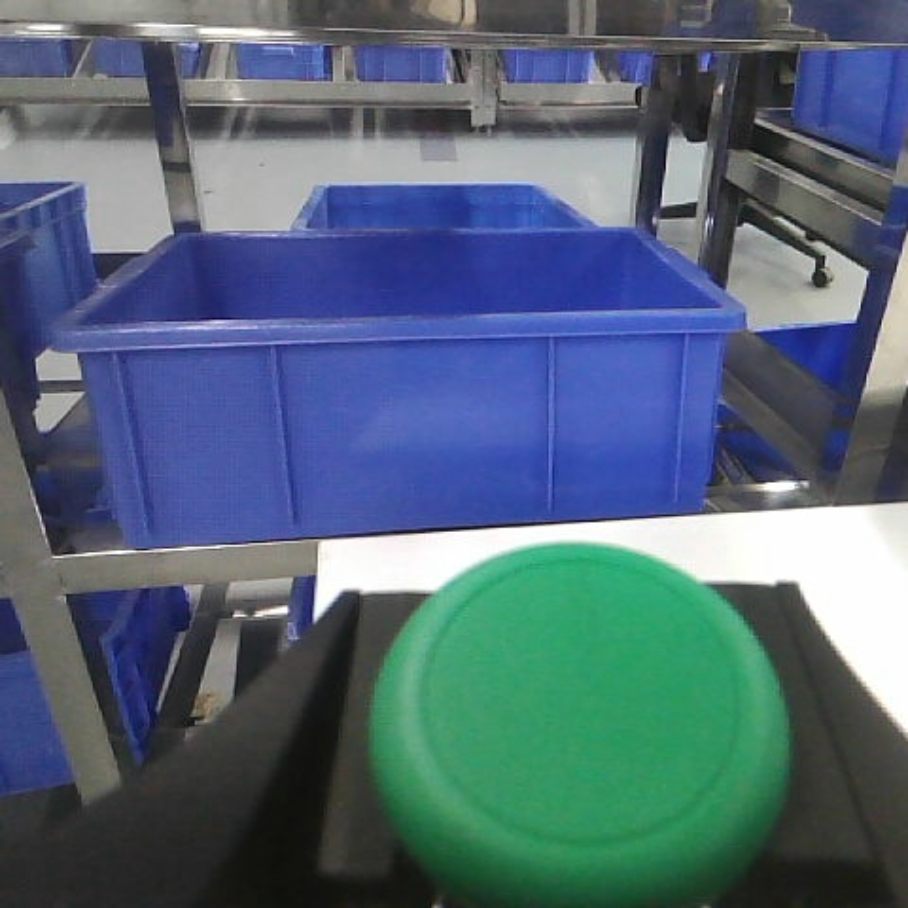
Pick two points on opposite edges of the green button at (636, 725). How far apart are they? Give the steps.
Actual span ~ 3.7 cm
Opposite edges: (369, 725), (789, 725)
Apparent span = 789 - 369 = 420 px
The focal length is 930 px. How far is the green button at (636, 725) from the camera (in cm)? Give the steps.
Depth = focal length * actual span / apparent span = 930 * 3.7 / 420 = 8.2 cm
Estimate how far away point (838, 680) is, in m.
0.10
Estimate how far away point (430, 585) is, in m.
0.58
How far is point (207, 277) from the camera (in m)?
0.94
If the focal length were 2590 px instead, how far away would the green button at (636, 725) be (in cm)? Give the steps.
Depth = focal length * actual span / apparent span = 2590 * 3.7 / 420 = 22.8 cm
